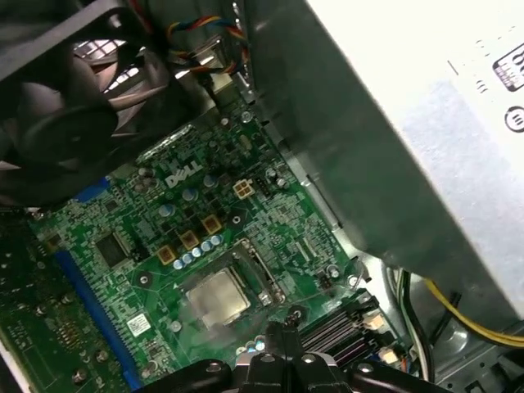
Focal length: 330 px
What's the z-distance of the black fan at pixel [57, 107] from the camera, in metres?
In camera coordinates, the black fan at pixel [57, 107] has a depth of 0.110 metres.
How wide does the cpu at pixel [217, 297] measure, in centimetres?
A grasp on the cpu at pixel [217, 297] requires a jaw opening of about 3.3 centimetres.
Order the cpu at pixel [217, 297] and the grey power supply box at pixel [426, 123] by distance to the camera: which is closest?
Measured from the camera, the closer of the cpu at pixel [217, 297] and the grey power supply box at pixel [426, 123] is the grey power supply box.
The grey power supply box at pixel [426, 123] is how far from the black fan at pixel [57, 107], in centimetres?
Between the black fan at pixel [57, 107] and the grey power supply box at pixel [426, 123], the distance is 11.5 centimetres.
